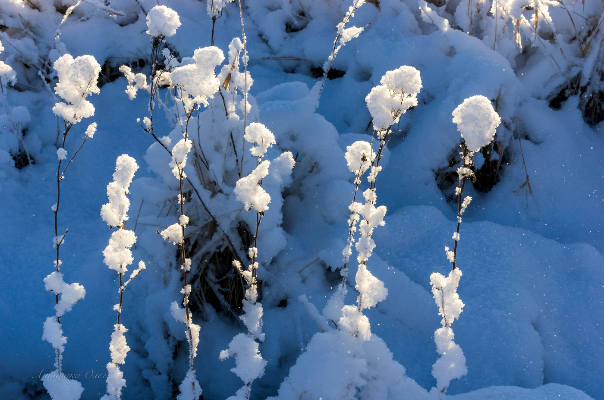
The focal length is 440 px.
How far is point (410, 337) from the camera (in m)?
0.876
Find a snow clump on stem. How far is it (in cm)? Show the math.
Position in the image: (75, 86)
Opposite edges: (72, 123), (79, 56)
Size in the image = √((79 − 72)² + (123 − 56)²) = 67 px
Actual size ≈ 8.9 cm
Depth = focal length × actual size / size in the image = 440 × 8.9 / 67 = 58.4 cm
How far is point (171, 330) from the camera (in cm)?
86.4
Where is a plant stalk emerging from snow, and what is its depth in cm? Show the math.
Position in the image: (442, 286)
Opposite edges: (439, 395), (478, 95)
Size in the image = √((478 − 439)² + (395 − 95)²) = 303 px
Actual size ≈ 39.0 cm
Depth = focal length × actual size / size in the image = 440 × 39.0 / 303 = 56.6 cm
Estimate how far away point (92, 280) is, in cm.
91.0
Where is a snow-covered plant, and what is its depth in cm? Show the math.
Position in the image: (368, 159)
Opposite edges: (341, 288), (400, 67)
Size in the image = √((400 − 341)² + (288 − 67)²) = 229 px
Actual size ≈ 29.6 cm
Depth = focal length × actual size / size in the image = 440 × 29.6 / 229 = 56.9 cm
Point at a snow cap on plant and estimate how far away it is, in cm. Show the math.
Position in the image: (119, 191)
Opposite edges: (111, 226), (127, 155)
Size in the image = √((127 − 111)² + (226 − 155)²) = 73 px
Actual size ≈ 9.7 cm
Depth = focal length × actual size / size in the image = 440 × 9.7 / 73 = 58.5 cm
